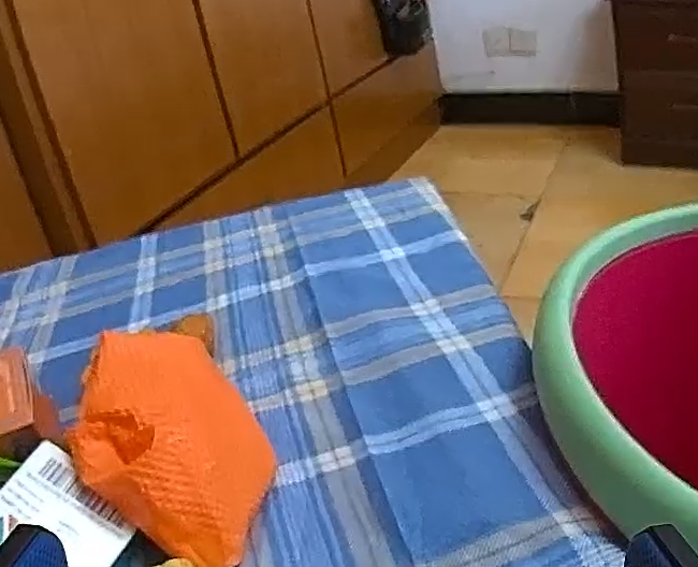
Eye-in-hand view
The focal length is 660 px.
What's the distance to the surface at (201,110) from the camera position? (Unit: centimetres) 116.9cm
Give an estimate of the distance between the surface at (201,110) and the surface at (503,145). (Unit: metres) 1.176m
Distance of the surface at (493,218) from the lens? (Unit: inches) 64.7in
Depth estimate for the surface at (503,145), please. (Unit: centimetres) 206.0cm
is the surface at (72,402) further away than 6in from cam yes
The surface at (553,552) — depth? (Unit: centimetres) 18.9cm
